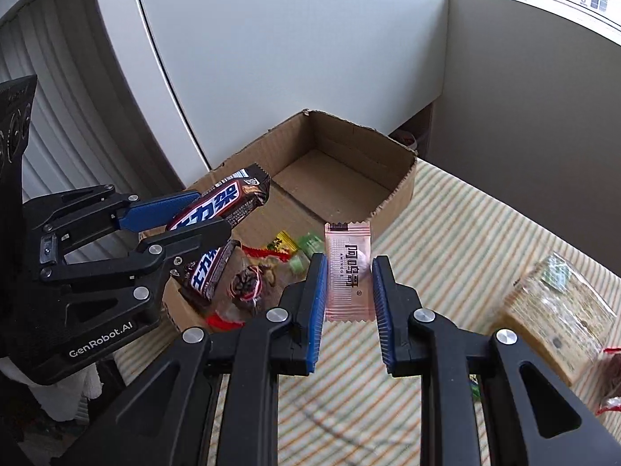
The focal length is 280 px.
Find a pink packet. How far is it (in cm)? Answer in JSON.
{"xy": [350, 302], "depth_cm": 11.5}
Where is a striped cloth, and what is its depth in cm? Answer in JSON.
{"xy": [348, 423], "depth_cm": 15.4}
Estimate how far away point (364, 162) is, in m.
0.317
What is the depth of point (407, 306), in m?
0.083
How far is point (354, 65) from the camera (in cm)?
41.2
